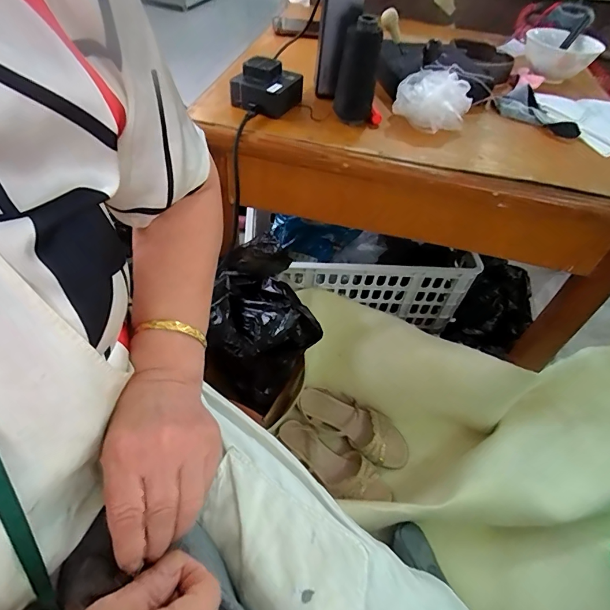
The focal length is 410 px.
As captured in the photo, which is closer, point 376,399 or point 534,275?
point 376,399

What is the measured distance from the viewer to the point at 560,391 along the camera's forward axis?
86.1 centimetres

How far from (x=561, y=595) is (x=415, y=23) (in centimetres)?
120.2

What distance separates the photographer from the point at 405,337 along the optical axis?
2.687ft

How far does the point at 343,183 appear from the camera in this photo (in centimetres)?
52.1

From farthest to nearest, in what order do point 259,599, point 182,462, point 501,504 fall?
point 501,504 > point 259,599 > point 182,462

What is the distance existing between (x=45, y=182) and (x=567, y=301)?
25.44 inches

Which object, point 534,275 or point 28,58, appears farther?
point 534,275

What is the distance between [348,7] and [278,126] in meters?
0.174

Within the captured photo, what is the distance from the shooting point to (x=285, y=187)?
0.553m

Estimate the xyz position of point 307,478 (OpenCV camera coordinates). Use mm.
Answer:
(2, 159, 372)

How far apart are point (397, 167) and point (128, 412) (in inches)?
15.18

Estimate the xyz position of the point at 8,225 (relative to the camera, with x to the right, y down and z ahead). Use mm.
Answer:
(-122, -33, 167)

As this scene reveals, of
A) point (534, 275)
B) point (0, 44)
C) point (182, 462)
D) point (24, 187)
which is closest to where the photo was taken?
point (0, 44)

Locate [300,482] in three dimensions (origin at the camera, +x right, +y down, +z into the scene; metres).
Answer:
(-0.004, 0.161, 0.370)

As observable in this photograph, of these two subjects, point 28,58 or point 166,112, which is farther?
point 166,112

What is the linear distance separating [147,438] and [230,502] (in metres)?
0.111

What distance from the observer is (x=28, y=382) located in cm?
19.2

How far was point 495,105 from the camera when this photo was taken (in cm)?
60.3

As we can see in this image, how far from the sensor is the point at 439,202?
507mm

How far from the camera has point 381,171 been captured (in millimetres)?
484

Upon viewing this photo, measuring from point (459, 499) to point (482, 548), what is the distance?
89 mm

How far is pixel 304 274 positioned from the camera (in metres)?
0.819
